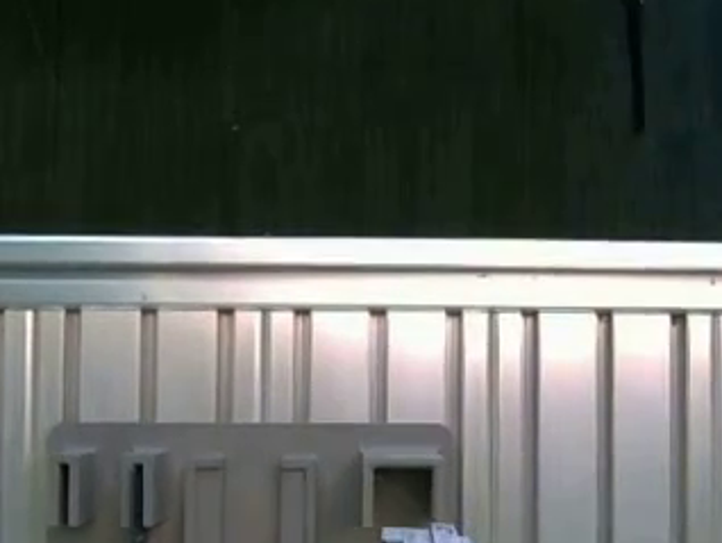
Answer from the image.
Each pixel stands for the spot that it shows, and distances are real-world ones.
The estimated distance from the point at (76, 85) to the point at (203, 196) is ten inches.
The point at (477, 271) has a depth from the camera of nineteen inches.
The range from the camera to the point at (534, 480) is eighteen inches.
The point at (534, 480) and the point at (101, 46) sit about forty-two inches from each other.
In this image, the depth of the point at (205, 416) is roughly eighteen inches.
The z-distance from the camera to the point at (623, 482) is eighteen inches.
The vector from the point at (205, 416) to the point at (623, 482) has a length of nine inches.
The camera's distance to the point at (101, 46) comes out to fifty-two inches.
